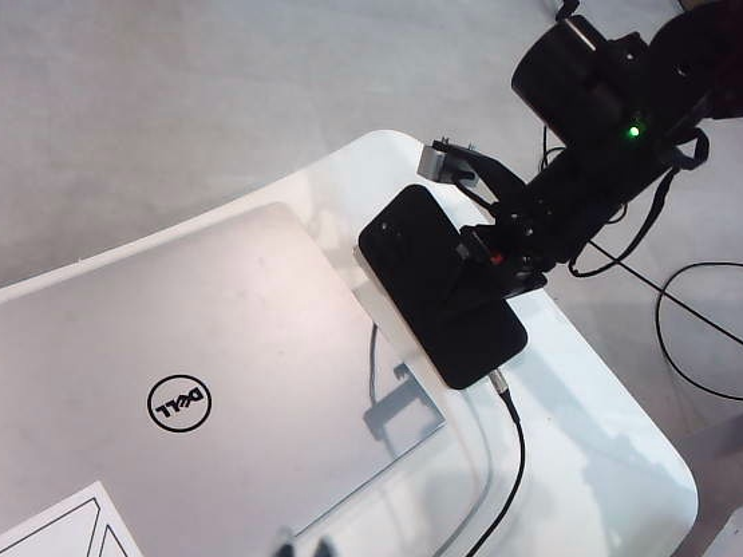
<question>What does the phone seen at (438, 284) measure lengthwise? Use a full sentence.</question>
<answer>Lengthwise, the phone seen at (438, 284) comes in at around 16 centimetres.</answer>
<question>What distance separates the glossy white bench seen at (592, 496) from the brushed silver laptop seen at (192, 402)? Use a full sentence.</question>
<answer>Taking depth into account, the glossy white bench seen at (592, 496) and the brushed silver laptop seen at (192, 402) are 33 centimetres apart.</answer>
